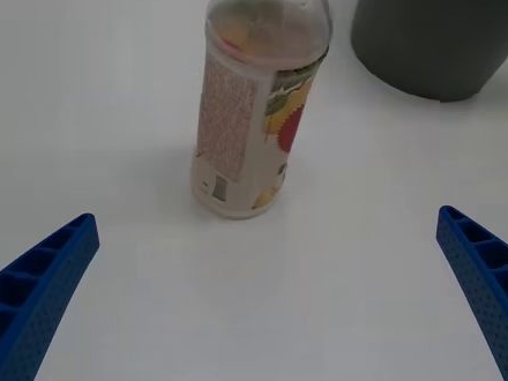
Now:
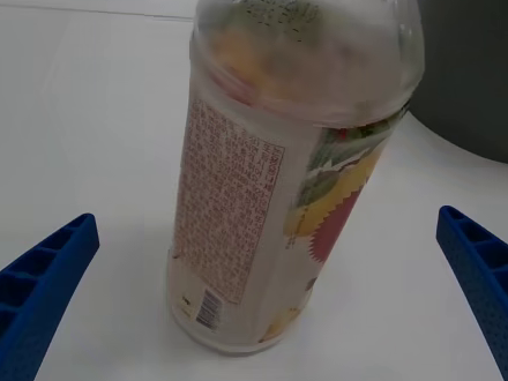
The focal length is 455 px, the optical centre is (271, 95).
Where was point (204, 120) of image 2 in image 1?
[215, 68]
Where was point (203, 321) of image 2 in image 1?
[216, 196]
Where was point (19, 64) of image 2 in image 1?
[67, 38]
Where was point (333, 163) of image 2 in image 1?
[284, 89]
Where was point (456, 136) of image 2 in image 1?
[396, 82]
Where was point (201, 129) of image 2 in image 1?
[213, 74]
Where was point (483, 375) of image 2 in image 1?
[395, 230]
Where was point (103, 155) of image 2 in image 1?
[138, 101]
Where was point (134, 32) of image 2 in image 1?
[149, 10]
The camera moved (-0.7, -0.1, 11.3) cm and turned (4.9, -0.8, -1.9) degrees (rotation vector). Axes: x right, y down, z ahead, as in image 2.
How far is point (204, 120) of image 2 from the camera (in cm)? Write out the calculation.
In image 1: (215, 68)
Lens distortion: small
With the camera's turn undone = (215, 68) rotated by (-4.9, 0.8, 1.9) degrees = (222, 105)
Disparity in x = 222 - 204 = 18 px
Pixels from centre = 222 - 271 = -49 px
Depth = (focal length × move right - pixels from centre × move ahead) / disparity = (455 × (-0.7) - (-49) × 11.3) / 18 = (-318.5 - (-553.7)) / 18 = 235.2 / 18 = 13.1 cm
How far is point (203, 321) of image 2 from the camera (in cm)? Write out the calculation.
In image 1: (216, 196)
Lens distortion: small
With the camera's turn undone = (216, 196) rotated by (-4.9, 0.8, 1.9) degrees = (217, 236)
Disparity in y = 236 - 321 = -85 px
Pixels from centre = 236 - 95 = 141 px
Depth = (focal length × move down - pixels from centre × move ahead) / disparity = (455 × (-0.1) - 141 × 11.3) / (-85) = (-45.5 - 1593.3) / (-85) = -1638.8 / (-85) = 19.3 cm
